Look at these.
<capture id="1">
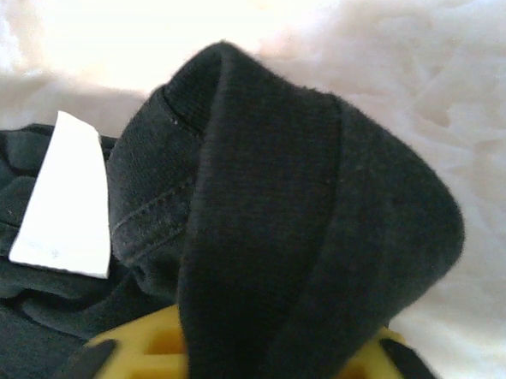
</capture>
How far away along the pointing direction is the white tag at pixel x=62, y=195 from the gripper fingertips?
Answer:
Estimated 16 mm.
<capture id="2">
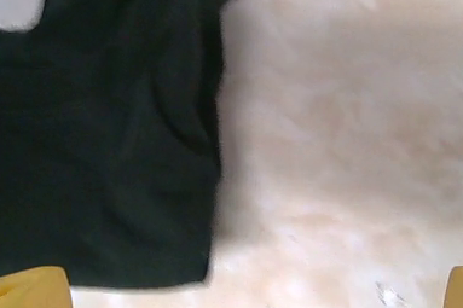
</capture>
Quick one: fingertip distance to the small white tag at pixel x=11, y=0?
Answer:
203 mm in a straight line.
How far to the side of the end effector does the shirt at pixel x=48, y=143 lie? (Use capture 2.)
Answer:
Around 96 mm to the left.
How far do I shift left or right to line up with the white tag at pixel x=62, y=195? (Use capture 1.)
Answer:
About 54 mm to the left, I think.
